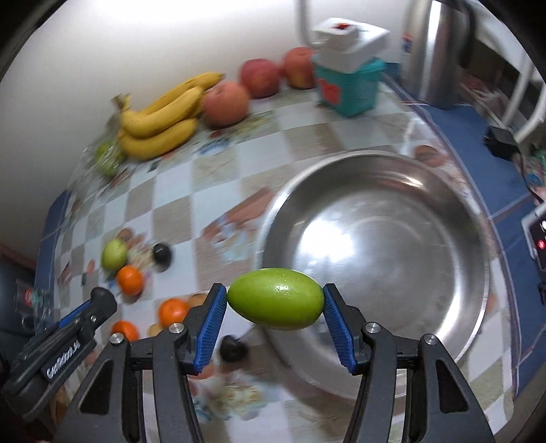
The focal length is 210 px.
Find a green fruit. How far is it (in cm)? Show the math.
Position in the image: (272, 297)
Edge pixels: (230, 286), (322, 309)
Apparent span = √((322 − 230)² + (309 − 286)²) = 95 px
True span ≈ 5.2 cm
Distance = focal length × true span ÷ apparent span = 210 × 5.2 ÷ 95 = 11.5 cm
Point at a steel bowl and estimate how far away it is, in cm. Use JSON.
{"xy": [372, 223], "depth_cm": 19.5}
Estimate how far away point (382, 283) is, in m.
0.174
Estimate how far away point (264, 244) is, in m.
0.179
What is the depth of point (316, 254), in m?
0.196
